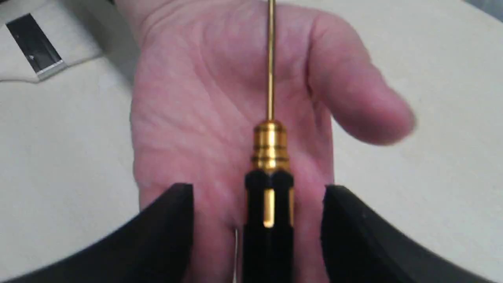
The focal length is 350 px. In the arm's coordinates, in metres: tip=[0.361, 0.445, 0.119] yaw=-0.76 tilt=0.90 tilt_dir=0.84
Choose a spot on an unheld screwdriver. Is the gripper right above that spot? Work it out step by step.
Unheld screwdriver: at (269, 145)
Going straight down, the gripper lands at: (258, 210)
Error right in the image ≈ 0.003 m
Error up in the image ≈ 0.018 m
Image right, in the arm's axes = (cos(yaw), sin(yaw)) = (cos(-0.76), sin(-0.76)) = (0.725, -0.689)
Image up, in the arm's axes = (-sin(yaw), cos(yaw)) = (0.689, 0.725)
Move = error right × image right + error up × image up = 0.003 × (0.725, -0.689) + 0.018 × (0.689, 0.725) = (0.015, 0.011) m
Goal = tip + move = (0.361, 0.445) + (0.015, 0.011) = (0.376, 0.456) m
Length of the move = √(0.015² + 0.011²) = 0.019 m
Lined up (within 0.02 m)? 0.019 < 0.02, so yes
